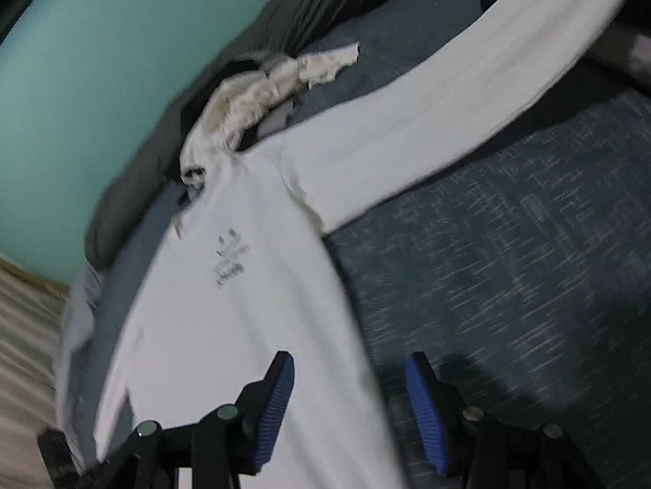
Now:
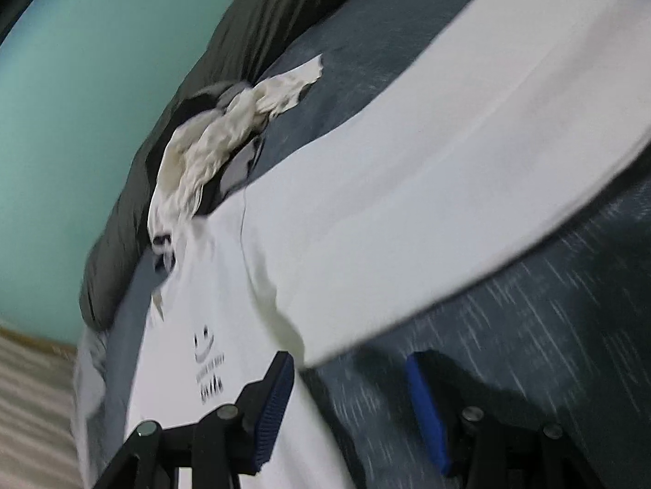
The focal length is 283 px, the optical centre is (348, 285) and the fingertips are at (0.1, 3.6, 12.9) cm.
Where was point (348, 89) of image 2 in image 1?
[378, 72]
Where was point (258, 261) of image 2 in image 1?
[292, 178]
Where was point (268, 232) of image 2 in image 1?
[303, 160]
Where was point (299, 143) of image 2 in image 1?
[335, 102]
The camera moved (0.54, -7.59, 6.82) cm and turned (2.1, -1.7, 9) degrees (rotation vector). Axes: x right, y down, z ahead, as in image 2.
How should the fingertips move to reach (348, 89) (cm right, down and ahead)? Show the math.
Same point in image 1: (378, 72)
Lens distortion: too large to triangulate
Estimated depth ~ 23.6 cm
Right of the camera ~ -0.1 cm
Down from the camera ~ -19.8 cm
From the fingertips = (right, down, depth) - fingertips = (-0.1, -19.8, 23.6) - (0.1, 3.6, 12.9) = (-0.2, -23.4, 10.7) cm
Between the fingers? no
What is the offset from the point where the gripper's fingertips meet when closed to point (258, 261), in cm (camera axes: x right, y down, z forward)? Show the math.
Same point in image 1: (292, 178)
Lens distortion: too large to triangulate
Estimated depth ~ 22.1 cm
Right of the camera ~ -7.3 cm
Down from the camera ~ -1.9 cm
From the fingertips = (right, down, depth) - fingertips = (-7.3, -1.9, 22.1) - (0.1, 3.6, 12.9) = (-7.4, -5.5, 9.2) cm
Between the fingers? no
